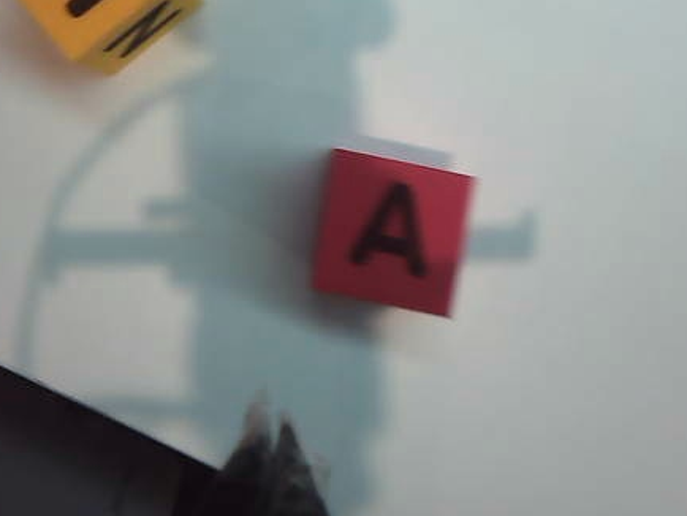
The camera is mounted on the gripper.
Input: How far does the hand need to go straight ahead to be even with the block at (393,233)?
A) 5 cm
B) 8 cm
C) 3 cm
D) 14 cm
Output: D)
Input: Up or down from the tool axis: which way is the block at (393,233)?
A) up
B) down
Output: B)
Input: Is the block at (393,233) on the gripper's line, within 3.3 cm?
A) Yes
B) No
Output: B)
